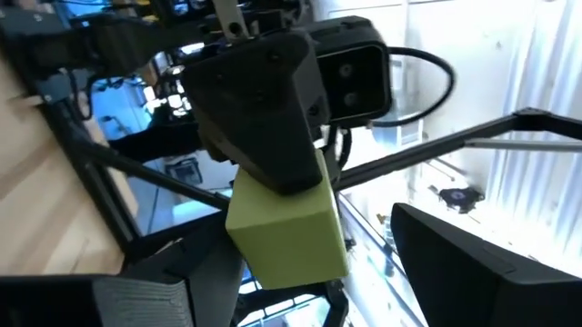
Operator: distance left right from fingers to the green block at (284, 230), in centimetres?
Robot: Left by 1.3 cm
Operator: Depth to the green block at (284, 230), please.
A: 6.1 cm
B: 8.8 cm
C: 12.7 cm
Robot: B
